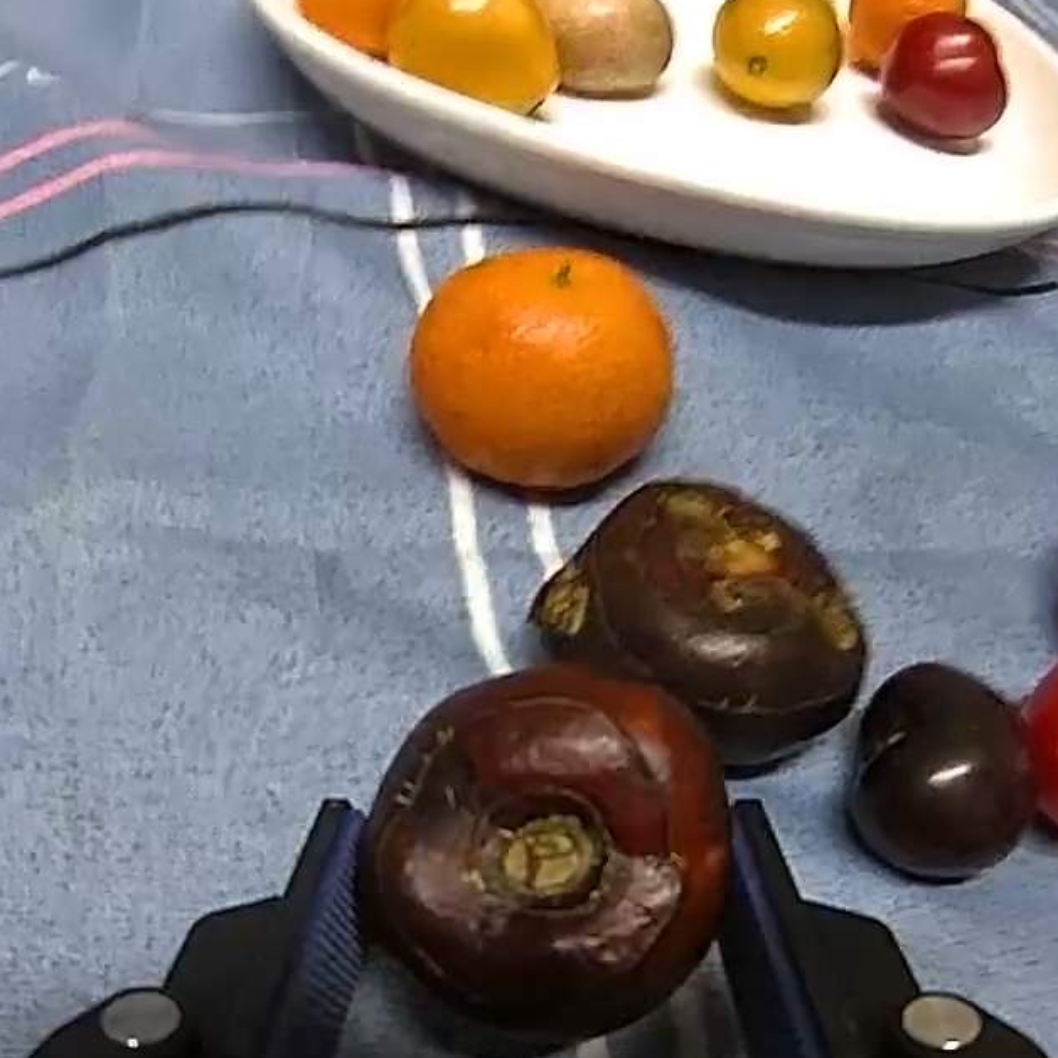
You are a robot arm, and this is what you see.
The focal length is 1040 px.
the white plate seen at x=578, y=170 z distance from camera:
187 mm
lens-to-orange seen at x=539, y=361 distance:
159 mm
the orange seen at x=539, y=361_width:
43 mm
